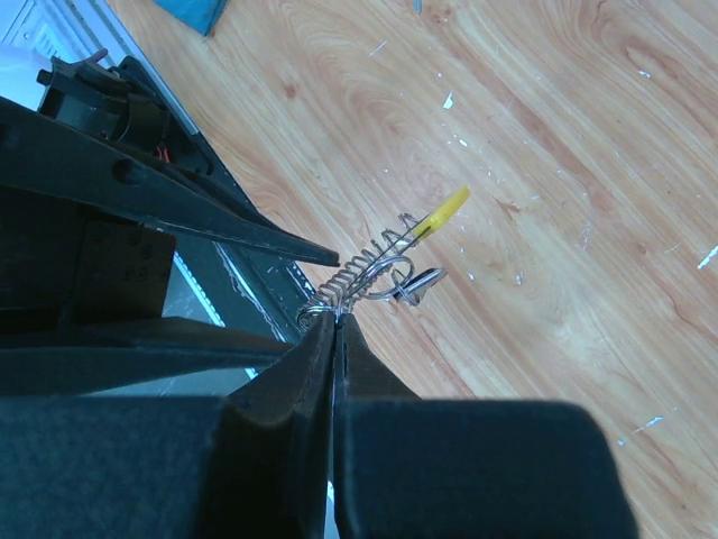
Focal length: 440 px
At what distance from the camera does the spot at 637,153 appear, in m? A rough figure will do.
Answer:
Approximately 0.36 m.
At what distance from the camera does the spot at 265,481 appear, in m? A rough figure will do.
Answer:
Approximately 0.05 m.
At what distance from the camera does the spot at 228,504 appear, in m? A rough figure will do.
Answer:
Approximately 0.04 m.
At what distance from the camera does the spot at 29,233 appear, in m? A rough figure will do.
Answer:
Approximately 0.13 m.
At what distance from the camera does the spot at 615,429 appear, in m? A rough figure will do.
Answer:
Approximately 0.37 m.
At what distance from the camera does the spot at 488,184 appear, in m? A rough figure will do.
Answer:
Approximately 0.40 m.
